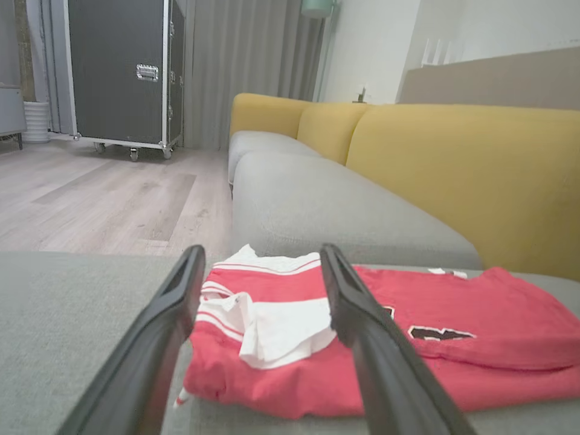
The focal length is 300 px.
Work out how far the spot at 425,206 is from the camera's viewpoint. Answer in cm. 101.0
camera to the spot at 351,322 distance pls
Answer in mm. 81
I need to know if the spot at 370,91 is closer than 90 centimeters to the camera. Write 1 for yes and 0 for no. 0
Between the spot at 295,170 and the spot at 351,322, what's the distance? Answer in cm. 105.1
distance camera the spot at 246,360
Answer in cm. 19.3
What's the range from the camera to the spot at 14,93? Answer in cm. 199.5
